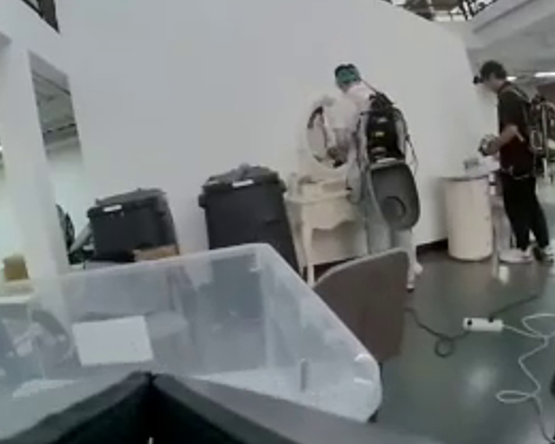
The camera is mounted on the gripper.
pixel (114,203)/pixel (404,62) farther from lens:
pixel (404,62)
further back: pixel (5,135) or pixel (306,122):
pixel (306,122)
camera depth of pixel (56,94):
10.4 feet
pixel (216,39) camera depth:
8.7 feet
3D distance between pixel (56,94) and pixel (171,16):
6.3 feet
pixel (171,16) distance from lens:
8.3 feet
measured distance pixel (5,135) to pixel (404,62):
11.6 feet
